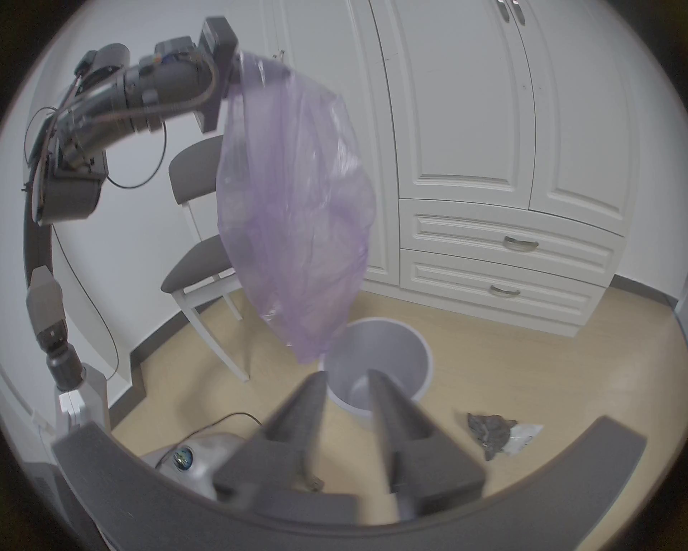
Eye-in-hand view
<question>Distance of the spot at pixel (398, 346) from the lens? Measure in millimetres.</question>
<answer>438 mm.</answer>
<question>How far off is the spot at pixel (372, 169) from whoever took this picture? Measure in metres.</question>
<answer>0.561 m.</answer>
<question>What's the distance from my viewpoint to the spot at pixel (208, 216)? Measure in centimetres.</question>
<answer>91.6 cm.</answer>
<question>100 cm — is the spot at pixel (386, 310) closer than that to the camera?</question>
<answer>Yes.</answer>
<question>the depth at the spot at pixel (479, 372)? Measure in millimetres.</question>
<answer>469 mm.</answer>
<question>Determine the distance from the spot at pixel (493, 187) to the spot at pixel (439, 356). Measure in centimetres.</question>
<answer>54.7 cm.</answer>
